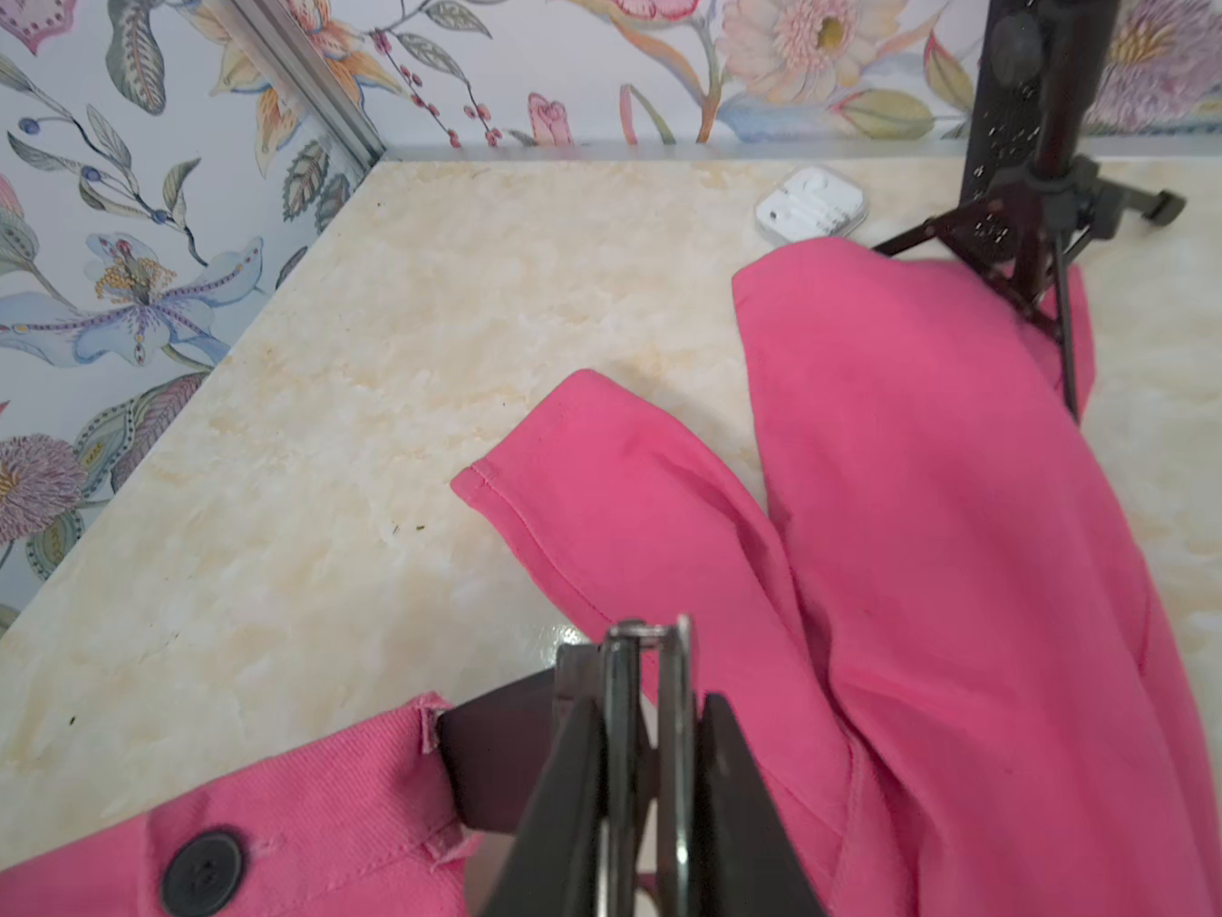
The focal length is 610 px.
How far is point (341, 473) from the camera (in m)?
0.440
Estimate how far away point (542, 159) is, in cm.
57.3
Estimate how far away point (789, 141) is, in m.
0.472
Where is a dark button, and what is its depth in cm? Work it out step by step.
Position in the image: (199, 883)
Opposite edges: (179, 851), (229, 901)
Span in pixels = sqrt((229 - 179)**2 + (901 - 851)**2) = 71 px
Physical span ~ 1.9 cm
Depth = focal length * physical span / span in pixels = 610 * 1.9 / 71 = 16.3 cm
